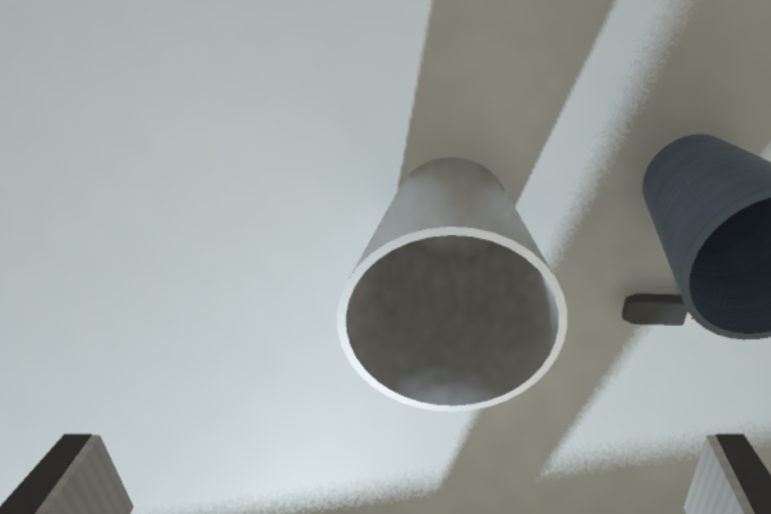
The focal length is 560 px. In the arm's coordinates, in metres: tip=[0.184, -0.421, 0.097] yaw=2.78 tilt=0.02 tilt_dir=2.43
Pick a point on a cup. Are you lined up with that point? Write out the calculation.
Cup: pixel (451, 294)
Going straight down, the gripper lands at: (425, 231)
Offset right in the image: about 0.009 m
Offset up in the image: about -0.065 m
Image right, in the arm's axes = (cos(yaw), sin(yaw)) = (cos(2.78), sin(2.78)) = (-0.935, 0.354)
Image up, in the arm's axes = (-sin(yaw), cos(yaw)) = (-0.354, -0.935)
Move = offset right * image right + offset up * image up = 0.009 * (-0.935, 0.354) + (-0.065) * (-0.354, -0.935) = (0.015, 0.064) m
New position = tip + move = (0.184, -0.421) + (0.015, 0.064) = (0.199, -0.357) m
Length of the move = sqrt(0.015^2 + 0.064^2) = 0.066 m
Lined up (within 0.02 m)? 0.066 >= 0.02, so no
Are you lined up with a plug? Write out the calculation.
Plug: pixel (656, 309)
Going straight down, the gripper lands at: (425, 231)
Offset right in the image: about 0.120 m
Offset up in the image: about -0.093 m
Image right, in the arm's axes = (cos(yaw), sin(yaw)) = (cos(2.78), sin(2.78)) = (-0.935, 0.354)
Image up, in the arm's axes = (-sin(yaw), cos(yaw)) = (-0.354, -0.935)
Move = offset right * image right + offset up * image up = 0.120 * (-0.935, 0.354) + (-0.093) * (-0.354, -0.935) = (-0.079, 0.129) m
New position = tip + move = (0.184, -0.421) + (-0.079, 0.129) = (0.105, -0.292) m
Length of the move = sqrt((-0.079)^2 + 0.129^2) = 0.151 m
Lined up (within 0.02 m)? 0.151 >= 0.02, so no
